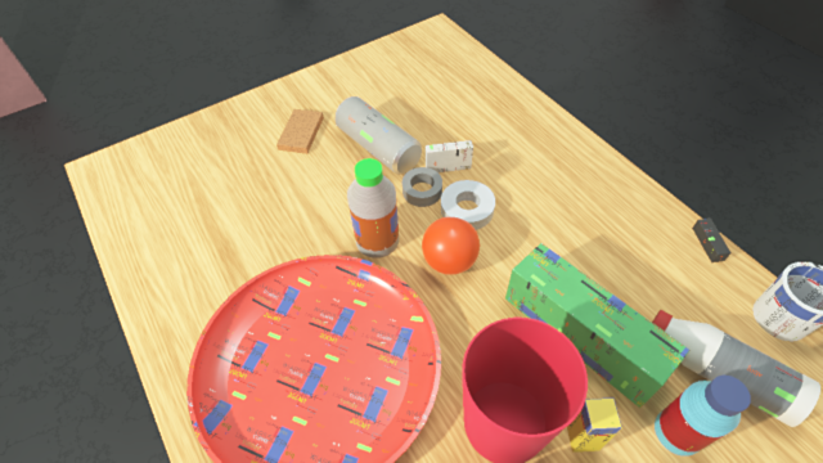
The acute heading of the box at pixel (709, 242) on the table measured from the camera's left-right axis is 82°.
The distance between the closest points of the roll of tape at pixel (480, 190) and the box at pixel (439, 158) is 3.5 cm.
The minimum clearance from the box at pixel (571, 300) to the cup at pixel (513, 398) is 6.2 cm.
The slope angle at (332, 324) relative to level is 0°.
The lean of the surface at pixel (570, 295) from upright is 90°.
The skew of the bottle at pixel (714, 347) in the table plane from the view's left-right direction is 37°.
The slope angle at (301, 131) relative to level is 0°.
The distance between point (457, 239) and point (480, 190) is 12.4 cm.
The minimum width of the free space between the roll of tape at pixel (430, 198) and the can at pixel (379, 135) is 1.0 cm.
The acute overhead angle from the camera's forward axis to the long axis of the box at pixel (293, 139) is 14°.
